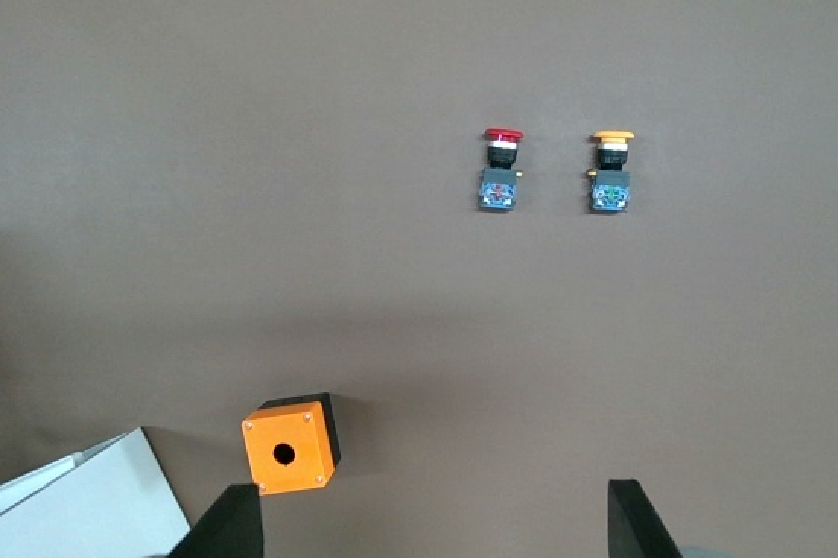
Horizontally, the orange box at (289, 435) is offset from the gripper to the left.
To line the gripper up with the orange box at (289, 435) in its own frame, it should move 6.5 in to the left and 5.5 in down.
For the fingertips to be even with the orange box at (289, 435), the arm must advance 15.5 in.
